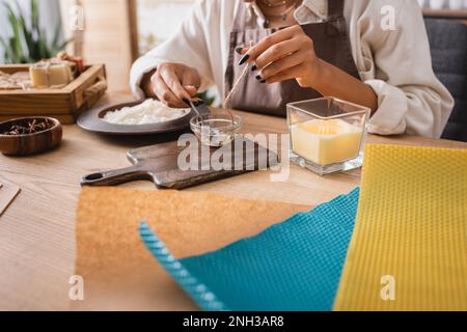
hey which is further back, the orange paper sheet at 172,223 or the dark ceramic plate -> the dark ceramic plate
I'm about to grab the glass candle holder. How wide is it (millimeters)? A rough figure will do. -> roughly 117 millimetres
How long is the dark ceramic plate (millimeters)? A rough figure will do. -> roughly 195 millimetres
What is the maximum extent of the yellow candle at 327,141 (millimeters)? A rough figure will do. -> roughly 105 millimetres
